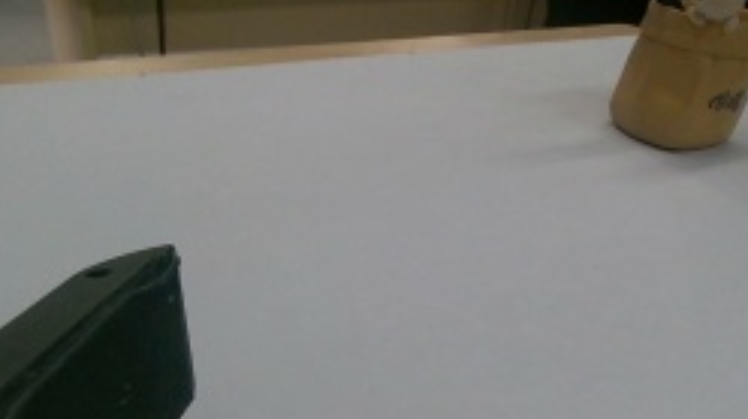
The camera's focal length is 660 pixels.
the tan pot width (real) (m): 0.074
